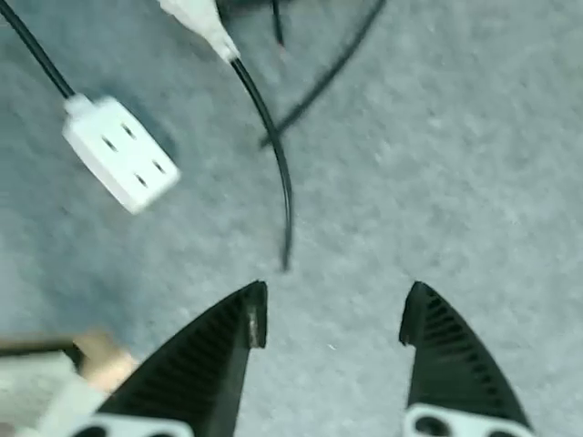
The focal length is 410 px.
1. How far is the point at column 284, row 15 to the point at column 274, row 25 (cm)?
0.8 centimeters
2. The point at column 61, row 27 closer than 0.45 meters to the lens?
yes
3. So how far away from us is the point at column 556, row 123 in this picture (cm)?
25.6 centimeters
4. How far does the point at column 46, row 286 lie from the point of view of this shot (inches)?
9.3 inches
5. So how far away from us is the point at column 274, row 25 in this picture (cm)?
21.4 centimeters
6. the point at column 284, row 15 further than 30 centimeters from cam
no
